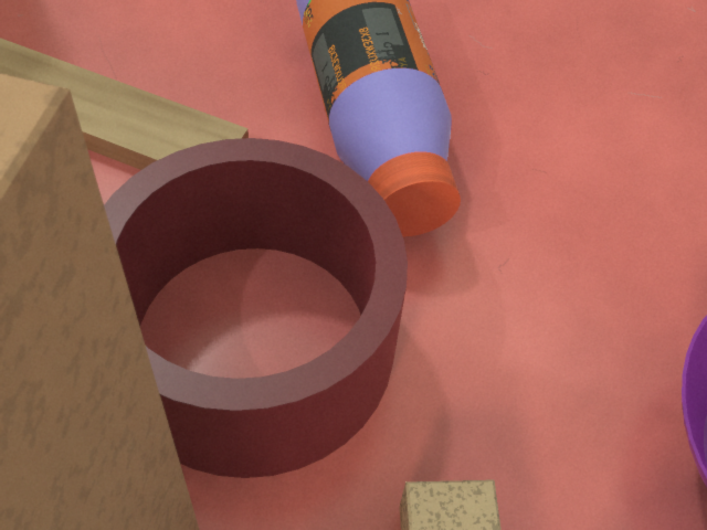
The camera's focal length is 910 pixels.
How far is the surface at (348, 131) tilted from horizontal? 66 degrees.
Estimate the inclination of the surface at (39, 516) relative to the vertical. 0 degrees.
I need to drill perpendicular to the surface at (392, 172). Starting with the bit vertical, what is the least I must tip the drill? 33 degrees.
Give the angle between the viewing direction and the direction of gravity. 34 degrees.
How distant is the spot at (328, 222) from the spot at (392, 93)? 5 cm.
